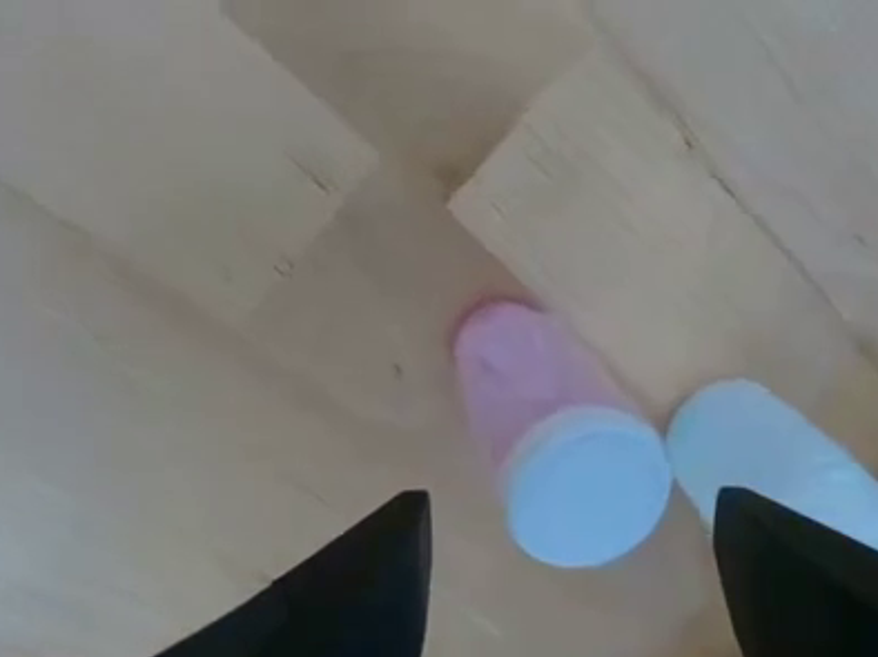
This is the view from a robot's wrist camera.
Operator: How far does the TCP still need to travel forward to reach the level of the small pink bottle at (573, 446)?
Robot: Approximately 6 millimeters.
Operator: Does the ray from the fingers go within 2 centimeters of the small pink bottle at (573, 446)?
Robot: Yep.
